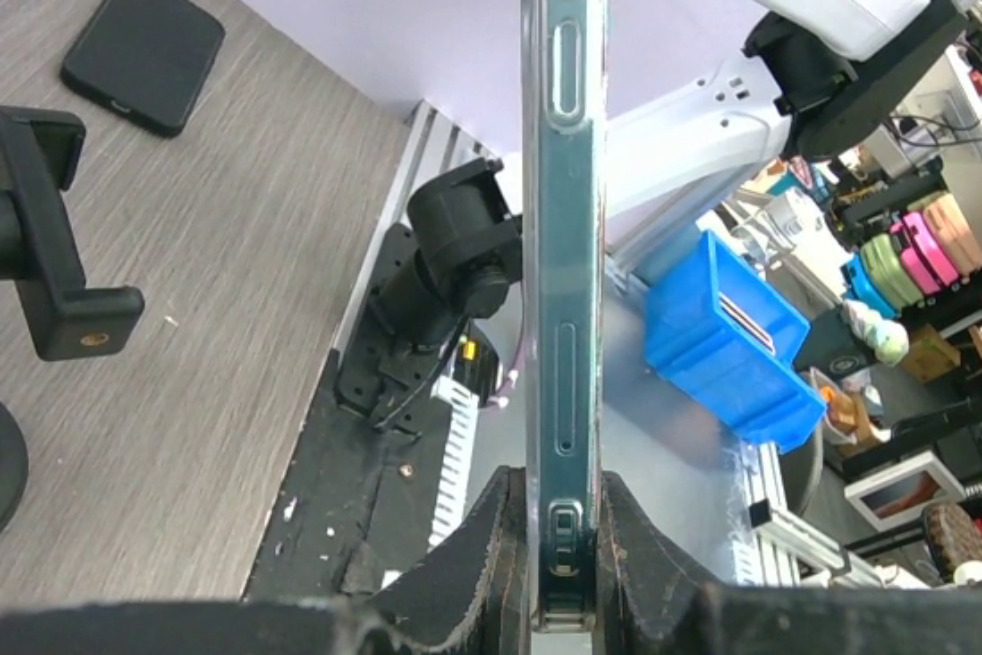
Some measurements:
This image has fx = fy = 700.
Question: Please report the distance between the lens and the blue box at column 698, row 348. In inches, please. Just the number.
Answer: 30.4

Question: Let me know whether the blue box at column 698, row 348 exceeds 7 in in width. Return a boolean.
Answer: True

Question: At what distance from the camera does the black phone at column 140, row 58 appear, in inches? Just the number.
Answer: 19.4

